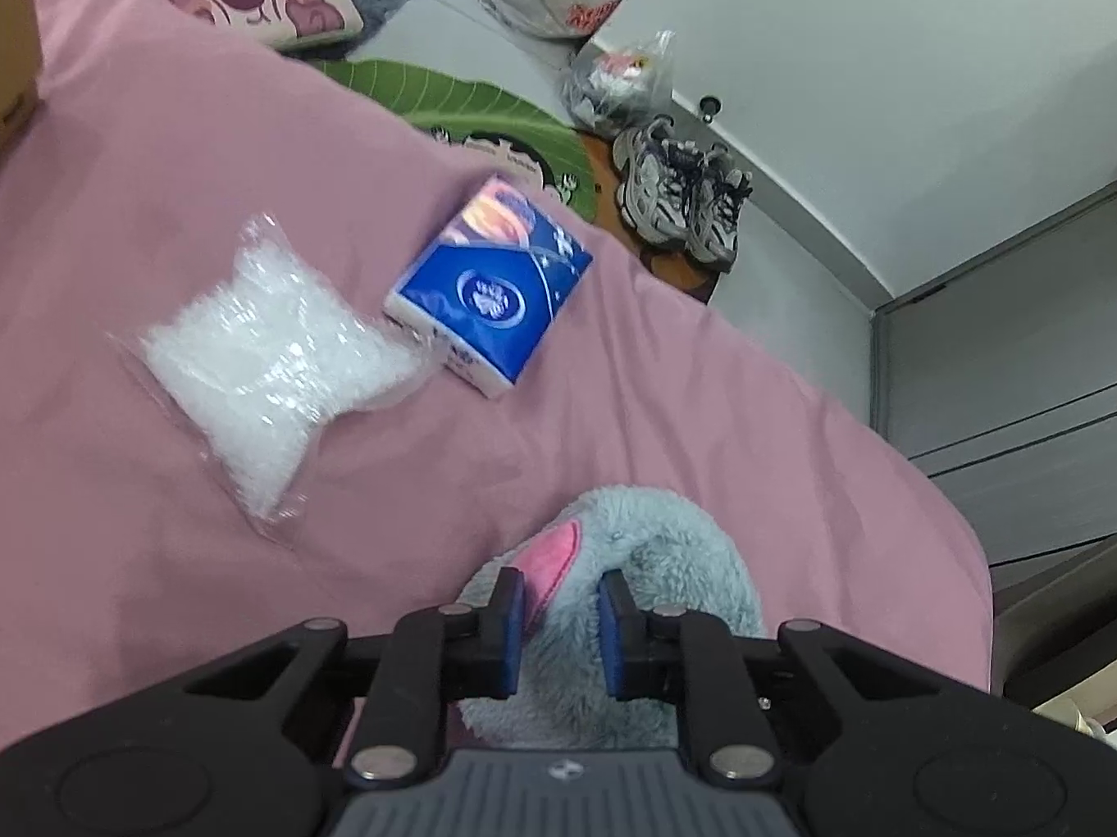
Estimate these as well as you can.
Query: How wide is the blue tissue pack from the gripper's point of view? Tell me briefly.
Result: Maybe 1.9 inches.
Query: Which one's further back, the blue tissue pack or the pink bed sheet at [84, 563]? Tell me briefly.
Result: Probably the blue tissue pack.
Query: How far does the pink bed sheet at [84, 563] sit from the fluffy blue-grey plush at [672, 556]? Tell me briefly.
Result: ~6.3 inches
